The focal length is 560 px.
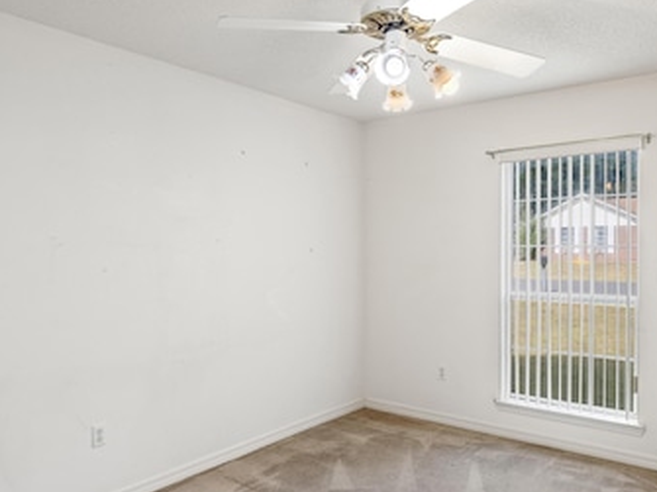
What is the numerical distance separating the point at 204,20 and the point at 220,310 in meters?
1.80

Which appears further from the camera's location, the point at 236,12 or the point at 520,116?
the point at 520,116

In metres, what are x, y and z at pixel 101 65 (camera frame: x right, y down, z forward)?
(-1.21, -0.97, 3.12)

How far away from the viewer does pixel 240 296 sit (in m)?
3.87

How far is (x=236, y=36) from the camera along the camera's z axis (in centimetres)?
295

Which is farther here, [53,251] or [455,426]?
[455,426]

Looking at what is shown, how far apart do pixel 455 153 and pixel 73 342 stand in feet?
9.58

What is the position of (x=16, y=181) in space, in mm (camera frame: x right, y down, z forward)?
(-1482, -310, 2808)

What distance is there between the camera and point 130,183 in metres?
3.25

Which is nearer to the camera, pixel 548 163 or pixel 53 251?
pixel 53 251

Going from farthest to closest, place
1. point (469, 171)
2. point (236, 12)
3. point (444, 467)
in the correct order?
1. point (469, 171)
2. point (444, 467)
3. point (236, 12)

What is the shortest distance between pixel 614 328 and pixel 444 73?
2303 mm

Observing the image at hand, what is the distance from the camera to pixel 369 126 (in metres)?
4.85

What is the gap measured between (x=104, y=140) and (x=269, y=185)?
4.05ft

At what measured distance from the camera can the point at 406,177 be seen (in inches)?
181

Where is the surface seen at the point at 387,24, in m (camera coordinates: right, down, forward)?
(0.23, -0.84, 2.12)

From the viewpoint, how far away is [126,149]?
322 centimetres

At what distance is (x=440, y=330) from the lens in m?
4.39

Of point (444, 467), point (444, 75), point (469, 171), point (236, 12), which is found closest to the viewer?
point (444, 75)

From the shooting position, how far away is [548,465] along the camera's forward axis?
3438 millimetres

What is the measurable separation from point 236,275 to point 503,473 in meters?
2.14

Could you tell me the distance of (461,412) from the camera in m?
4.25

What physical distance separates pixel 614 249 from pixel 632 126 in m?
0.80
